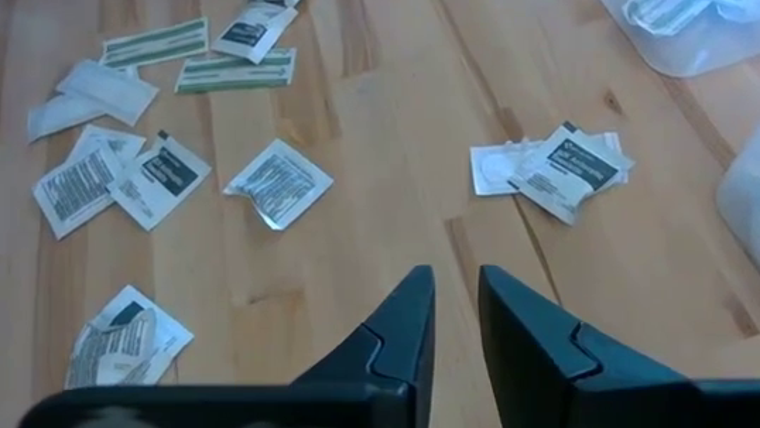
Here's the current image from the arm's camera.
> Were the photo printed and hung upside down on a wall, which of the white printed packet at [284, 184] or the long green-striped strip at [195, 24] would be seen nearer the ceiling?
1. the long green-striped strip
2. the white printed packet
2. the white printed packet
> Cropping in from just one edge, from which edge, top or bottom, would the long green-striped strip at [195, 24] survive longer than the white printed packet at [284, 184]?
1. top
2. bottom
2. bottom
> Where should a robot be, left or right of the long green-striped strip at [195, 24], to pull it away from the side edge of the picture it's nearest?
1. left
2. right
2. right
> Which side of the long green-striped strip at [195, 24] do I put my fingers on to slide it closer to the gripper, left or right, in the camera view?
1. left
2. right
1. left
